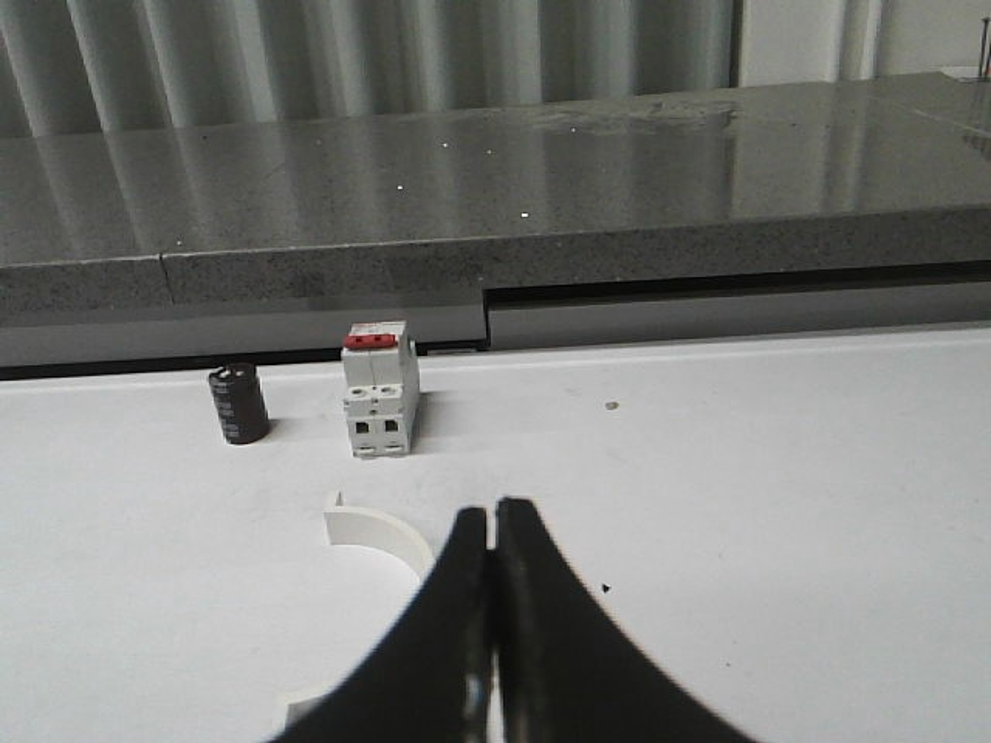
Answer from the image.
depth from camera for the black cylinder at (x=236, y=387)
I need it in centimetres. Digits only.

48.4

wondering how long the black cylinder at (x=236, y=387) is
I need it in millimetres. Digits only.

53

